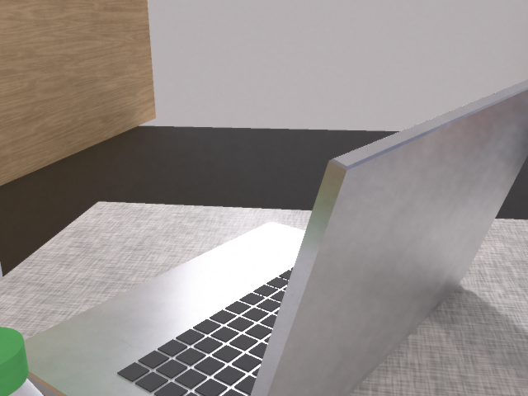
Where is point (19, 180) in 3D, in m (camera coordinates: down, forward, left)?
(-0.105, 3.569, 1.446)

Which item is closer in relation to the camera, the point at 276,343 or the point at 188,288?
the point at 276,343

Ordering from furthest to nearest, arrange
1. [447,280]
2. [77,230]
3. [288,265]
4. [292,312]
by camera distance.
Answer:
[77,230], [288,265], [447,280], [292,312]

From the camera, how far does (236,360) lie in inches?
17.25

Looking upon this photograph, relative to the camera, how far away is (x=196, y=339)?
1.525ft

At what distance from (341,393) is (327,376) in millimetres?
60

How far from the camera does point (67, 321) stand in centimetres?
49.5

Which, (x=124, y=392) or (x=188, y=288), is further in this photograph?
(x=188, y=288)

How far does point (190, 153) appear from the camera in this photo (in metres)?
4.092

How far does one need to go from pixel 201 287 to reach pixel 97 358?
128mm

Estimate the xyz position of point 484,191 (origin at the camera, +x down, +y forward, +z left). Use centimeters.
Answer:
(-0.4, 43.8, -16.0)

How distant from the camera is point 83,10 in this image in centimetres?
411.1

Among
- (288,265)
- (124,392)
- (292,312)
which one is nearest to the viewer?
(292,312)

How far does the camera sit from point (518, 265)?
0.610m

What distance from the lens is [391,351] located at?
0.463 m

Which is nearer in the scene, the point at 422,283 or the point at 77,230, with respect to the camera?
the point at 422,283

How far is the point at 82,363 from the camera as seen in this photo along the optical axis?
439mm

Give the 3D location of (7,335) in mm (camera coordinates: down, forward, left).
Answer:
(50, 220, 94)

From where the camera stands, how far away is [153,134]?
4649mm

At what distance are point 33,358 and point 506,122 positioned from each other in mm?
368

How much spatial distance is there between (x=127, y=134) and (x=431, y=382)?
4433 millimetres

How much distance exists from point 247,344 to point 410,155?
24.5 cm

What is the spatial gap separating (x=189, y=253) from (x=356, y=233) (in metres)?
0.409
